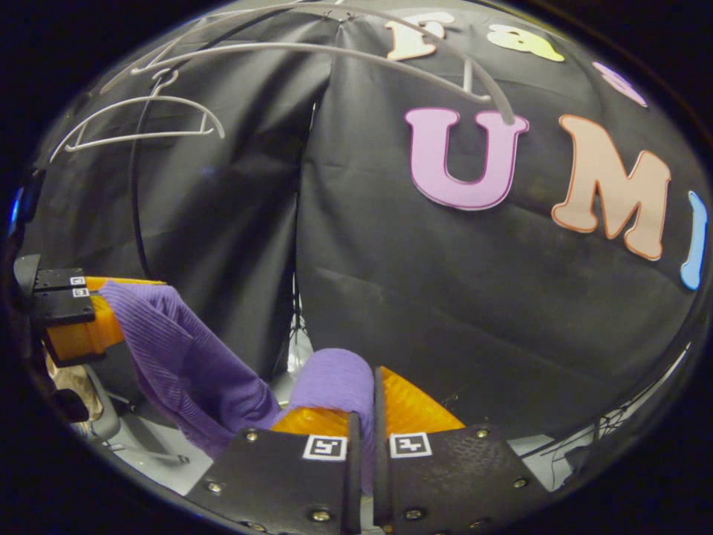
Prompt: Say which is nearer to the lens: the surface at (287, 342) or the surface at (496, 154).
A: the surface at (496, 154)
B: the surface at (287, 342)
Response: A

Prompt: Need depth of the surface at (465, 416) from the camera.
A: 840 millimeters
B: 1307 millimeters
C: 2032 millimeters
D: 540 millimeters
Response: D

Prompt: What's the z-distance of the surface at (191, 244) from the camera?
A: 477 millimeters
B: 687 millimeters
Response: A

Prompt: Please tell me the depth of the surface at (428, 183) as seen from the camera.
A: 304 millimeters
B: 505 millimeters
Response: B

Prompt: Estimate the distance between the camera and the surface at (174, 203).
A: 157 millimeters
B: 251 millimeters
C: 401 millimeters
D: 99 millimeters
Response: C

